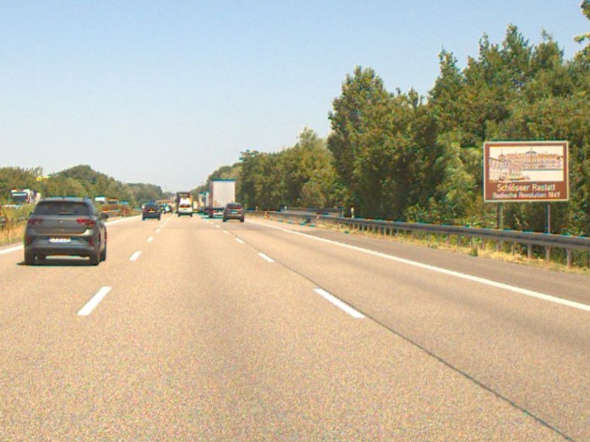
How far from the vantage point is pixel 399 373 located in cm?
1233

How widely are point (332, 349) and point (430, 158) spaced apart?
61735mm

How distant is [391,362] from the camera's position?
13.2m

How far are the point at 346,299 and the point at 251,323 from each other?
448cm

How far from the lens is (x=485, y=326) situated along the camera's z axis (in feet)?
56.6

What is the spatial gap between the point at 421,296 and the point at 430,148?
52.6 m

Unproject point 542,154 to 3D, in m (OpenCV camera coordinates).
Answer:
(8.72, -2.24, 48.75)

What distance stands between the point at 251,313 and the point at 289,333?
2817 millimetres

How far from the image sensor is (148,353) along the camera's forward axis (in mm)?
13531

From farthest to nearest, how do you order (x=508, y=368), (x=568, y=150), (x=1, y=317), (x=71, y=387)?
(x=568, y=150), (x=1, y=317), (x=508, y=368), (x=71, y=387)

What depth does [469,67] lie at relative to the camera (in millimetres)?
78505

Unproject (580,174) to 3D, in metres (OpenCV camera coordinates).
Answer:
(10.77, -1.71, 52.27)

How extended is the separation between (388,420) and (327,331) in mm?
6743

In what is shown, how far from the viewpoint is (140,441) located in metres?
8.64

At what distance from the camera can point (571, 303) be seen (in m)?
21.6

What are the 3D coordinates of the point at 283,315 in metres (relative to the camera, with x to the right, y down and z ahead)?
(-0.16, 1.21, 18.33)

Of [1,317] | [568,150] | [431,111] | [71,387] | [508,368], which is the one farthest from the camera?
[431,111]

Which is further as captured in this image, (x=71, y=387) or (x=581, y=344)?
(x=581, y=344)

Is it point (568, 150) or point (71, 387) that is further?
point (568, 150)

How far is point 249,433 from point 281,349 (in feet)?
16.8

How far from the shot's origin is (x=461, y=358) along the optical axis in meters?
13.6

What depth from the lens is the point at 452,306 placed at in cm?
2057

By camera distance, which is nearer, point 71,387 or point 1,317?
point 71,387
